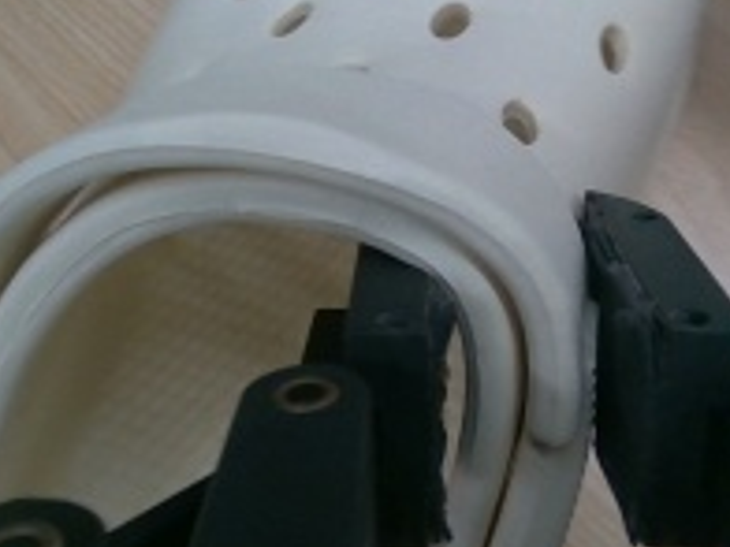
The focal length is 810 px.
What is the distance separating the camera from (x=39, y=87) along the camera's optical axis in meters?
0.211

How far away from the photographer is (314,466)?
66 mm

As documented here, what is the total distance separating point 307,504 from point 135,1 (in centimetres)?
18.3

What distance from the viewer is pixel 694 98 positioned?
0.598 ft

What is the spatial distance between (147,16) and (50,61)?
0.027 meters

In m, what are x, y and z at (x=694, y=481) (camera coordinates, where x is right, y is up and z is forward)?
(0.032, -0.020, 0.078)

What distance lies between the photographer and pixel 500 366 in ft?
0.296

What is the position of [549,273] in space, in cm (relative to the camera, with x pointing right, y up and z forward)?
(2.0, 0.0, 8.8)

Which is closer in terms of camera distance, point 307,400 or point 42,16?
point 307,400

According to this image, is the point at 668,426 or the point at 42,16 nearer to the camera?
the point at 668,426

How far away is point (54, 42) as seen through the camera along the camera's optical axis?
21.3 centimetres

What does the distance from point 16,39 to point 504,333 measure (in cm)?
17.8

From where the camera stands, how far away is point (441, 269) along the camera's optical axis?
0.294 ft

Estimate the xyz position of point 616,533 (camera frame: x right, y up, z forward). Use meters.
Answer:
(0.051, -0.053, 0.164)

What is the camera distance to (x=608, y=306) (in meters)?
0.088

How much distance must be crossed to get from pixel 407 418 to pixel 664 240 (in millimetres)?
38

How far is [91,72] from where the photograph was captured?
0.686ft

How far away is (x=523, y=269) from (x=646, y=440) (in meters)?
0.022

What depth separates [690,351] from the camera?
0.244 feet
